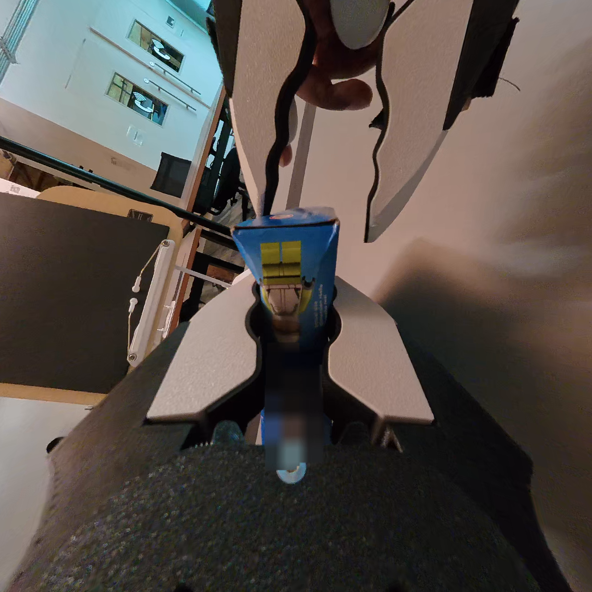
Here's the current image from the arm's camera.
From where the picture was taken, pixel [110, 132] is about 3.88 m away.
The camera sees pixel [209, 71] at a depth of 4.79 m.
In this photo, of pixel [363, 220] and pixel [188, 73], the one closer to the camera is pixel [363, 220].
